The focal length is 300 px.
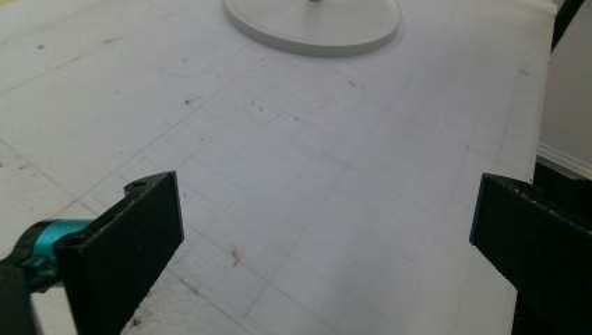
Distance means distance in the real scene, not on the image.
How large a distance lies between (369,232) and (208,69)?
0.201m

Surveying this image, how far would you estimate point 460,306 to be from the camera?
167 millimetres

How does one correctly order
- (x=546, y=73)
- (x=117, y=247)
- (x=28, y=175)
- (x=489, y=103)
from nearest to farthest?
(x=117, y=247) → (x=28, y=175) → (x=489, y=103) → (x=546, y=73)

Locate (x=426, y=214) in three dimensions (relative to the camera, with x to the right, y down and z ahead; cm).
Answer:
(8.7, 3.1, 20.2)

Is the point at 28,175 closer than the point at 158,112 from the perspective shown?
Yes

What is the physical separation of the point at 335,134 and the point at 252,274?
0.125 metres

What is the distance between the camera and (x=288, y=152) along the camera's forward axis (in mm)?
223

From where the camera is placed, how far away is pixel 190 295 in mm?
157

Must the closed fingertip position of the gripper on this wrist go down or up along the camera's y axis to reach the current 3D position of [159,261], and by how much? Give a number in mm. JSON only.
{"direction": "down", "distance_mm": 18}

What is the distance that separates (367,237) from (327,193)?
39 millimetres

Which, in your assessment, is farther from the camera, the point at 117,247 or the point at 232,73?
the point at 232,73

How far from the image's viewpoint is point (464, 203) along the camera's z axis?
211 millimetres

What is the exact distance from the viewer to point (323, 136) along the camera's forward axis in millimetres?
237

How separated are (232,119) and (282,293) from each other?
0.138 meters

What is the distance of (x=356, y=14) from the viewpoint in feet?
1.142

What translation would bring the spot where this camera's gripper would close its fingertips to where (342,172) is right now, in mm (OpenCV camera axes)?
(24, -4, 104)

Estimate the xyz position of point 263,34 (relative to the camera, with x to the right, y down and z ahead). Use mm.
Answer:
(-33, -135, 305)

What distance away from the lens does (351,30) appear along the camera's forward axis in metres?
0.325

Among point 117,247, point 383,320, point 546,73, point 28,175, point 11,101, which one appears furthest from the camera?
point 546,73

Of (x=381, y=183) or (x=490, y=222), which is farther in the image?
(x=381, y=183)

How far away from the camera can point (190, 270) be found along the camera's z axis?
16.5cm

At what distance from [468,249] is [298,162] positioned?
124 mm

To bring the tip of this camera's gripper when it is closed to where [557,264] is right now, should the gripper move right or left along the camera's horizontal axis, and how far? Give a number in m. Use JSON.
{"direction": "right", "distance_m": 0.043}

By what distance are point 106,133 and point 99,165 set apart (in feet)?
0.098

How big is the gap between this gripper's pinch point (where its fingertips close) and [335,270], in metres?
0.079

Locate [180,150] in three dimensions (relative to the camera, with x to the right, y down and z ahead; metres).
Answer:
(-0.082, -0.013, 0.215)

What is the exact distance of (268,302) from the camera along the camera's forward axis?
0.520 ft
